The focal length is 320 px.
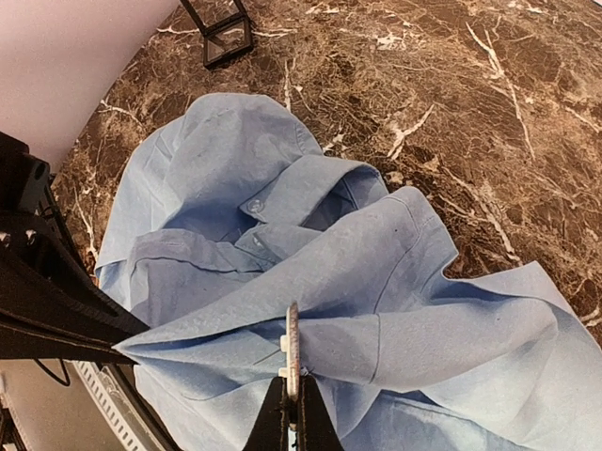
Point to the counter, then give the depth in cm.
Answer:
[451, 94], 26.3 cm

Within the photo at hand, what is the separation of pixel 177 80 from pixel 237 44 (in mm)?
100

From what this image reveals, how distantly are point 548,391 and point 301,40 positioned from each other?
408 millimetres

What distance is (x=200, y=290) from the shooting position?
0.541 feet

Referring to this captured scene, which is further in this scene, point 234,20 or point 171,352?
point 234,20

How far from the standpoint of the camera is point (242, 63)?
363 millimetres

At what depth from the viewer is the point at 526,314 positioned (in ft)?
0.433

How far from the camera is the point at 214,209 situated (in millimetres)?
229

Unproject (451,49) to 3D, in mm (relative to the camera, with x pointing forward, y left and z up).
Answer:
(270, -164, 183)

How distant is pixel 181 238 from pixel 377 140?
0.646 ft

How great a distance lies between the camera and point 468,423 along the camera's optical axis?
0.556 ft

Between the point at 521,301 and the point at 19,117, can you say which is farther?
the point at 19,117

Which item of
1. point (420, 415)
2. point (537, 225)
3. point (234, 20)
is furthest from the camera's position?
point (234, 20)

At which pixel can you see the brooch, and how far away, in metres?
[293, 347], 0.089 metres

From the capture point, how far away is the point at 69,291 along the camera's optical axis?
0.105 metres

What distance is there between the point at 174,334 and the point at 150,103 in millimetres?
412

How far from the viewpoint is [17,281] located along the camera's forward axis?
2.73 inches

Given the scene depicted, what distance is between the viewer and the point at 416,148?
0.875ft

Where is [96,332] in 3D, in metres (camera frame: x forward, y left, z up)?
(0.087, 0.063, -0.034)
